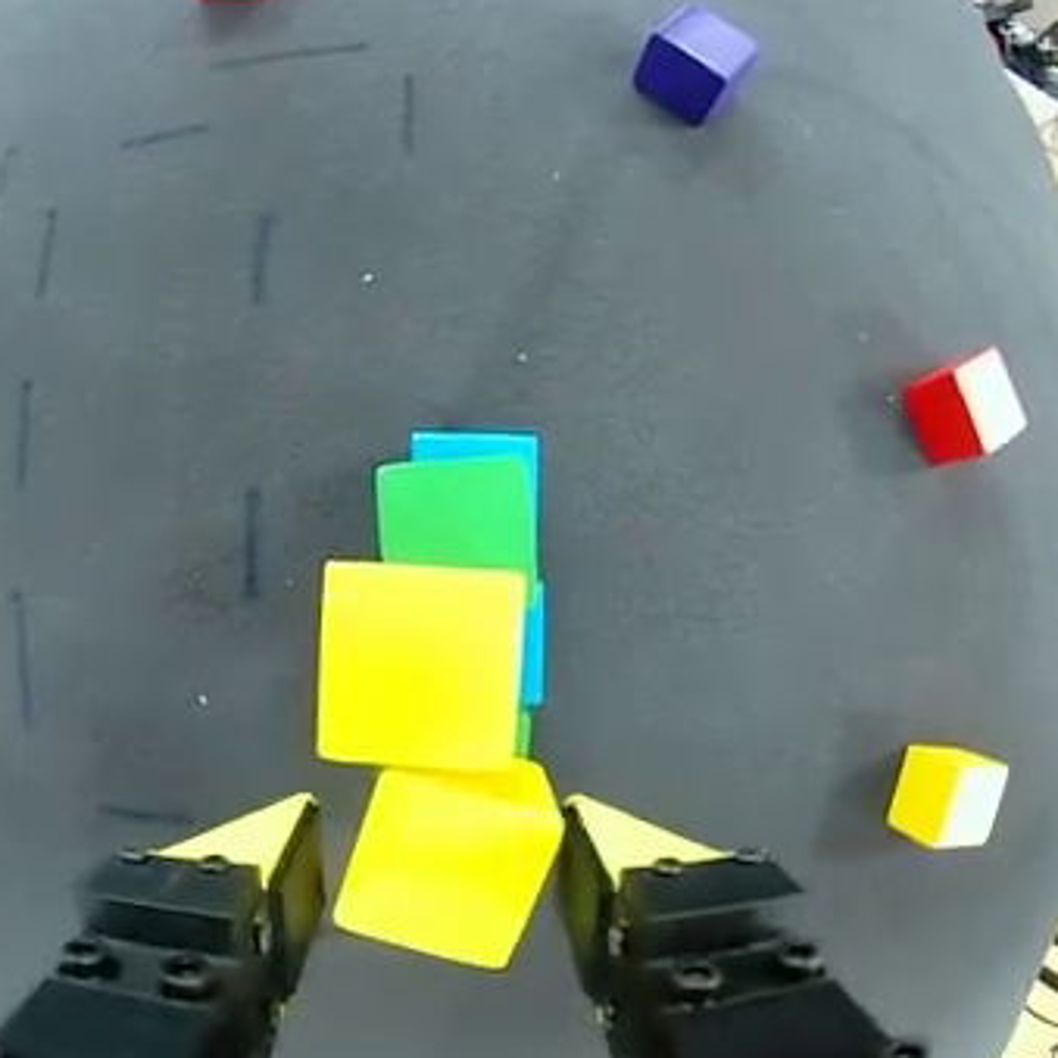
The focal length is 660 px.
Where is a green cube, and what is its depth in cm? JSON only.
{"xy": [460, 513], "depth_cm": 12.5}
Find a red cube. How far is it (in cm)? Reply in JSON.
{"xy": [965, 416], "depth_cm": 15.7}
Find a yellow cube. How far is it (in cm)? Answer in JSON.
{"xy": [947, 791], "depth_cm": 15.7}
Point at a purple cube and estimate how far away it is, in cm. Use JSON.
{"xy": [697, 57], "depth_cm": 15.5}
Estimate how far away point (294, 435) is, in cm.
18.5
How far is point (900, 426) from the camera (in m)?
0.184
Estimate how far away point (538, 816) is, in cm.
9.5
